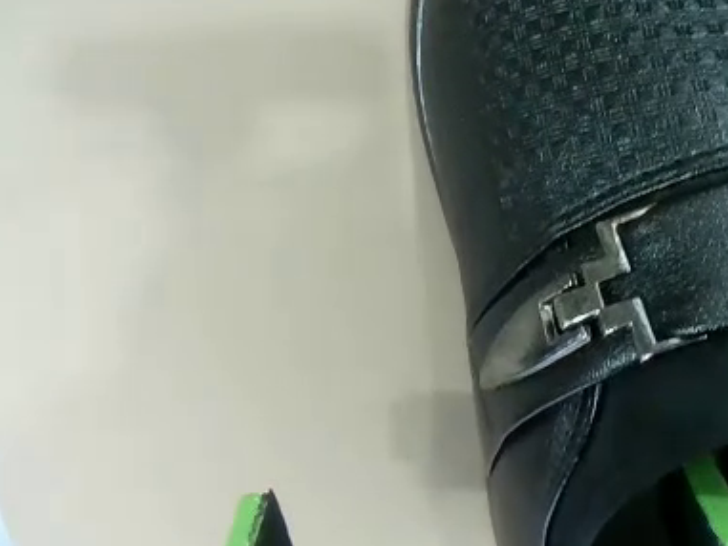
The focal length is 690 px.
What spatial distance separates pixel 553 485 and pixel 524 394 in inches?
0.66

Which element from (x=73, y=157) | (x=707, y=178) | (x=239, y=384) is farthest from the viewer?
(x=239, y=384)

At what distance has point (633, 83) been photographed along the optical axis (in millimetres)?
107

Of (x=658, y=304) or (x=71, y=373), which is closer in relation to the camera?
(x=658, y=304)

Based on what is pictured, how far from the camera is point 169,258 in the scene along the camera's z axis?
17.1 cm

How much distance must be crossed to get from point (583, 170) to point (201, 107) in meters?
0.093

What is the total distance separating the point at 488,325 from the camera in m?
0.130

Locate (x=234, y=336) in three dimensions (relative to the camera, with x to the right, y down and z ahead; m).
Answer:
(-0.034, 0.017, 0.178)

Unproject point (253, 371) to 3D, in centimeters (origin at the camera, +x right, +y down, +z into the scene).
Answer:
(-3.0, 2.6, 18.2)

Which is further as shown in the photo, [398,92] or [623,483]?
[398,92]

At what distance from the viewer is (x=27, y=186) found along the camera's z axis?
162mm

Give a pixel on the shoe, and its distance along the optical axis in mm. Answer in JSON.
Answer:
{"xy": [656, 172], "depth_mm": 102}

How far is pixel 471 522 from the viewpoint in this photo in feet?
0.665

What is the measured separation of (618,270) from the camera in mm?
104

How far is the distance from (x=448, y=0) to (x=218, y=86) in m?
0.058

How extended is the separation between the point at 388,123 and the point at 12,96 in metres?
0.095

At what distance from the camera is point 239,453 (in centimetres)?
18.9

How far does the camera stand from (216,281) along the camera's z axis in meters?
0.173
